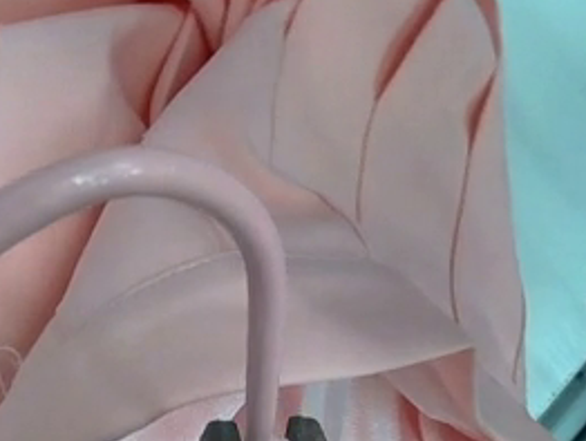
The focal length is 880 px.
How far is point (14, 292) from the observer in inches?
10.29

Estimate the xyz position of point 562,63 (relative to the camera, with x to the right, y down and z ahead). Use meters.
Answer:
(0.120, -0.069, 0.402)

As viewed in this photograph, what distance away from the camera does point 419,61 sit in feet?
1.192

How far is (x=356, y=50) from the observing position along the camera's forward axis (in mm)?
352

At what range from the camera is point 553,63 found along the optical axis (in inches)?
15.74

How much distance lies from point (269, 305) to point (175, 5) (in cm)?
25.3

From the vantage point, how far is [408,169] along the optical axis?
1.139 feet

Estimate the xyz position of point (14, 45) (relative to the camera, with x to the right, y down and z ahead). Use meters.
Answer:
(-0.096, -0.059, 0.305)

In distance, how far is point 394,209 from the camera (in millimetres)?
336

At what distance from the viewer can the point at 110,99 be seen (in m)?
0.309

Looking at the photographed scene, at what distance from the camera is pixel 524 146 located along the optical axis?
1.250 feet
